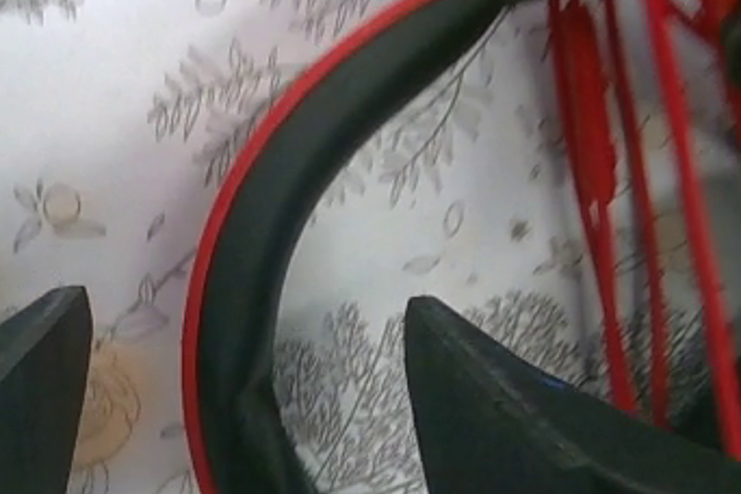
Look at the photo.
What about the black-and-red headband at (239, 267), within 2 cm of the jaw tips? Yes.
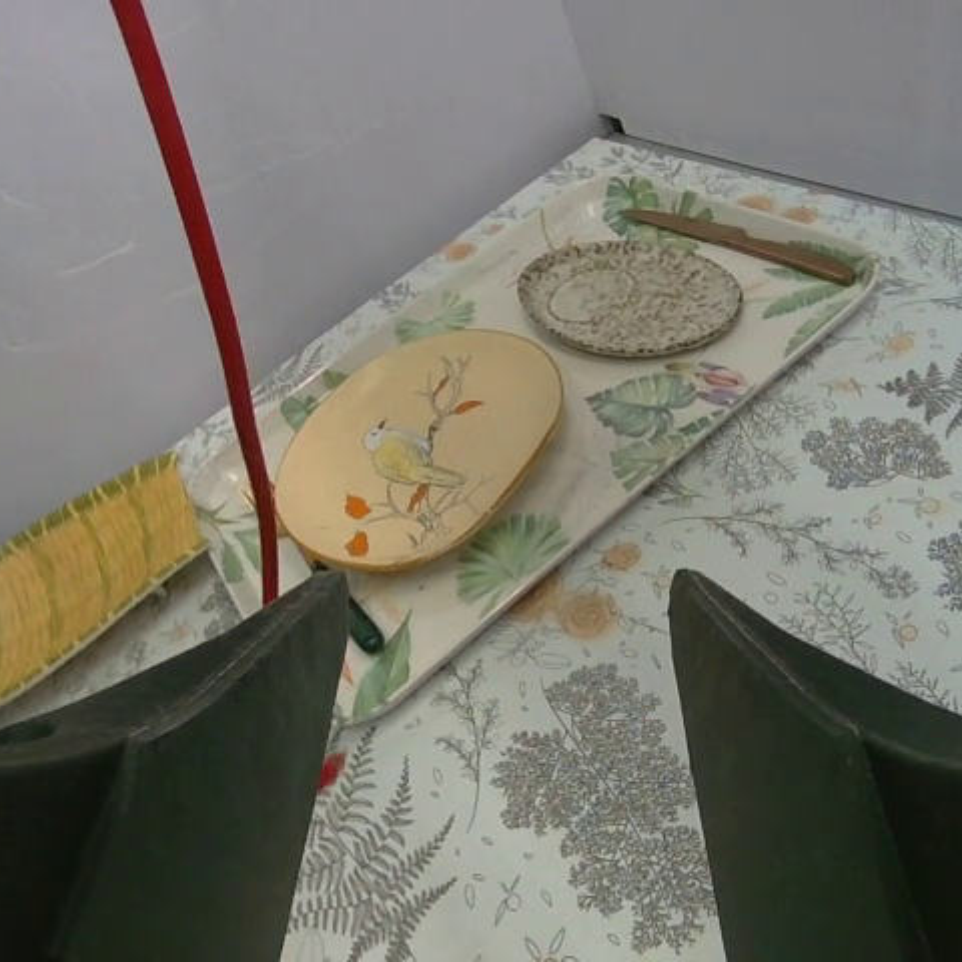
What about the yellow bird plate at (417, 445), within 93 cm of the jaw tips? Yes.
